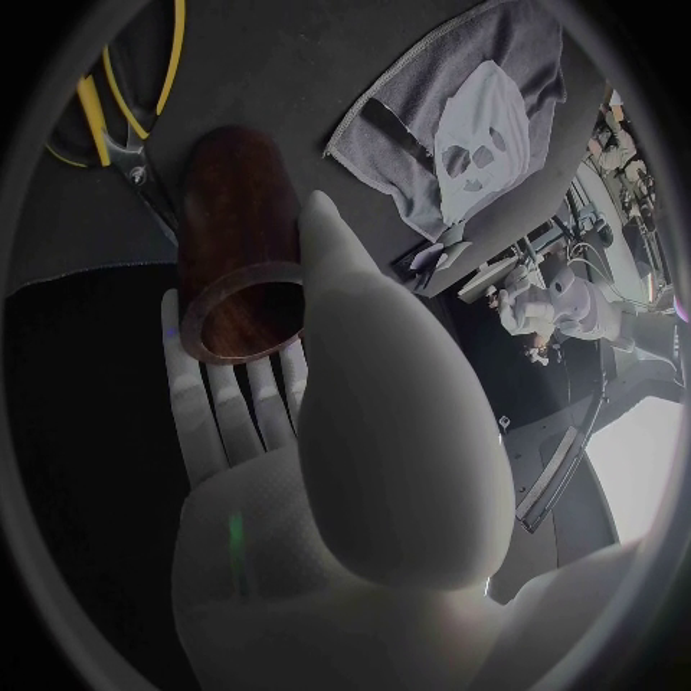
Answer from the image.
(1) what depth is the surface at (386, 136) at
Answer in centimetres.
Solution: Looks like 14 centimetres.
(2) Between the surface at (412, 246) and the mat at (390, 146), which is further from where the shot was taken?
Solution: The surface at (412, 246) lies farther out.
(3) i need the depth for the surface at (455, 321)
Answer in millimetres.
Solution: Close to 2472 millimetres.
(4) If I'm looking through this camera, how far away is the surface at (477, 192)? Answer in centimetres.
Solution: Close to 23 centimetres.
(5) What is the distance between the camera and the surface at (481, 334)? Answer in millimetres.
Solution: Approximately 2183 millimetres.
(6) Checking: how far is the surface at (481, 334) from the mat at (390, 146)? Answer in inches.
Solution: I get 108 inches.
